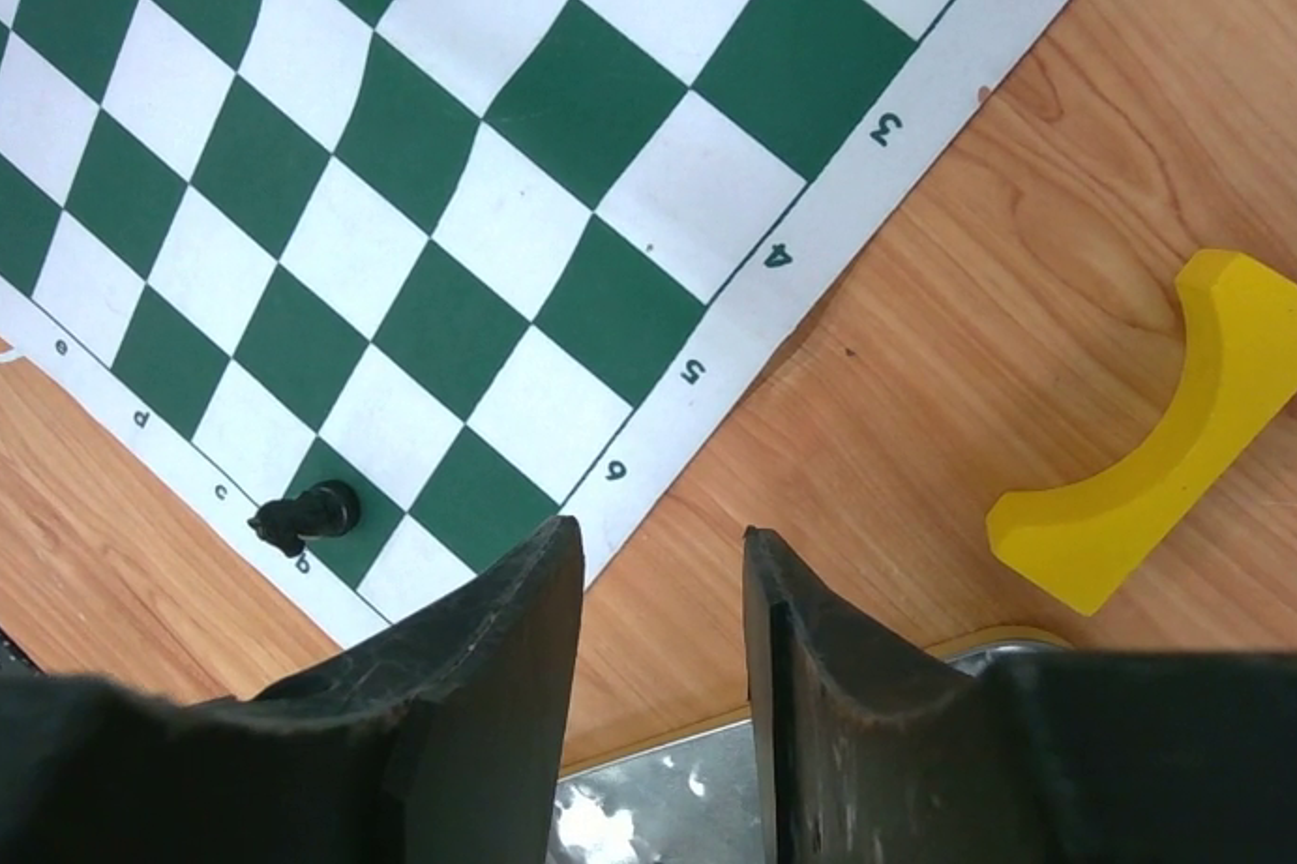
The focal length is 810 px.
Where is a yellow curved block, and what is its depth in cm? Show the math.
Pixel: (1076, 533)
Edge pixels: (1020, 571), (1286, 279)
Size in the image = √((1286 − 1020)² + (571 − 279)²) = 395 px
Real size ≈ 7.4 cm
Distance from the camera = focal length × real size ÷ size in the image = 810 × 7.4 ÷ 395 = 15.2 cm
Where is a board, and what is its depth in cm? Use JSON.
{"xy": [409, 246], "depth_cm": 22.1}
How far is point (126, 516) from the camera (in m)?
0.28
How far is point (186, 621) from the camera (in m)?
0.29
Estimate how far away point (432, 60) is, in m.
0.20
